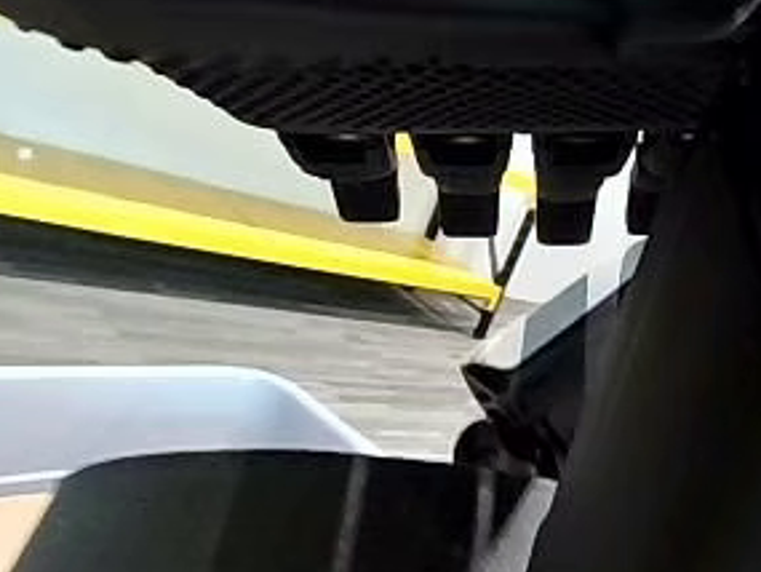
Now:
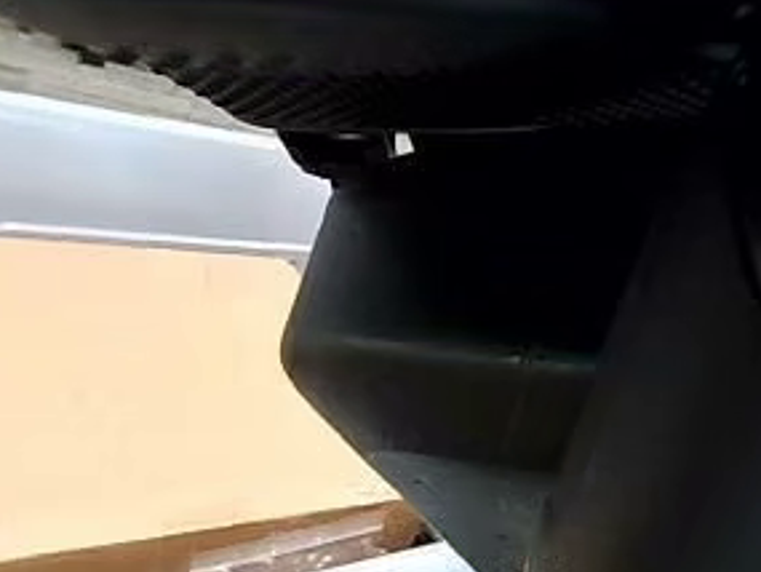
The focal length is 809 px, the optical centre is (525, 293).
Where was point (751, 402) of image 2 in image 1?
on the gripper
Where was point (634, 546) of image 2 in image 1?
on the gripper
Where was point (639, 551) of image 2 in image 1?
on the gripper
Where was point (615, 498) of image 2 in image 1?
on the gripper
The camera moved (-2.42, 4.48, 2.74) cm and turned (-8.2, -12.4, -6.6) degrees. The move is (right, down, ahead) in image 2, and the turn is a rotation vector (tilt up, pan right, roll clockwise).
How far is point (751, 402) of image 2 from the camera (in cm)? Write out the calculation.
In image 1: it moves with the camera, so can't triangulate
Estimated depth ≈ 6.0 cm
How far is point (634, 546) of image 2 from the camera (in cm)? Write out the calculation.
In image 1: it moves with the camera, so can't triangulate
Estimated depth ≈ 7.0 cm
